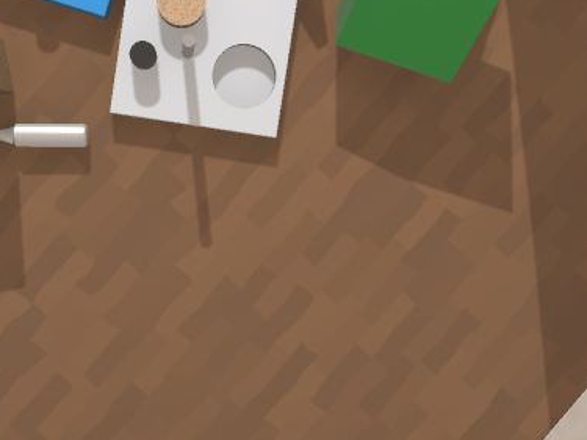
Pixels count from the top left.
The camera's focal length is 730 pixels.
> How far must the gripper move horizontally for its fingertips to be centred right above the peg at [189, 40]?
3.7 inches
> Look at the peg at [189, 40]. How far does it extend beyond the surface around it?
2.2 inches
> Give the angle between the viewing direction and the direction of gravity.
11 degrees
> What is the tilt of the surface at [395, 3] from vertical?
53 degrees
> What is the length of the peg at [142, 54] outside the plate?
0.5 inches
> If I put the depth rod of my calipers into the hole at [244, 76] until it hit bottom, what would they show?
0.3 inches
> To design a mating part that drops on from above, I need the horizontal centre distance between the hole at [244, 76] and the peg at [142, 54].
2.2 inches
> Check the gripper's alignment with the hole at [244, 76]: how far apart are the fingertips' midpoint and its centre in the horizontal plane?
3.4 inches
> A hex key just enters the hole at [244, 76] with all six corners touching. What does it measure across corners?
1.4 inches
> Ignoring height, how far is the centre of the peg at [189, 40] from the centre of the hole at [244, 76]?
1.3 inches
